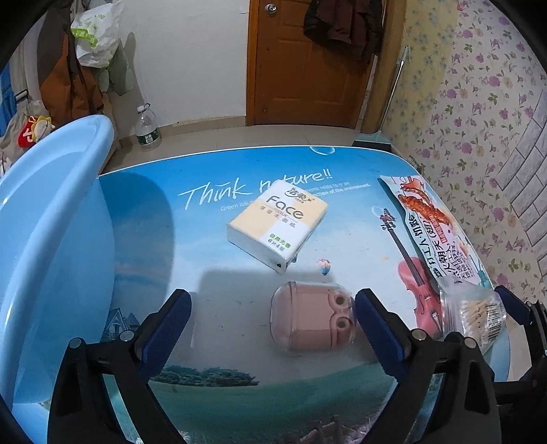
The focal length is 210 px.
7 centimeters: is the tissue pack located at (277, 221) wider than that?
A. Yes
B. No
B. No

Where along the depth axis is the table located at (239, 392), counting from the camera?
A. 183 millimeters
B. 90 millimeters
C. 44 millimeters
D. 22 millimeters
B. 90 millimeters

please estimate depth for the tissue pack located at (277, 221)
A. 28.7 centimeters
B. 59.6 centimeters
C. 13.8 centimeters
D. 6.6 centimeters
C. 13.8 centimeters

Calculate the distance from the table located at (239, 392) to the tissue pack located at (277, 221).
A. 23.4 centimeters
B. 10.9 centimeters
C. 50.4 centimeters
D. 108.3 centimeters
B. 10.9 centimeters

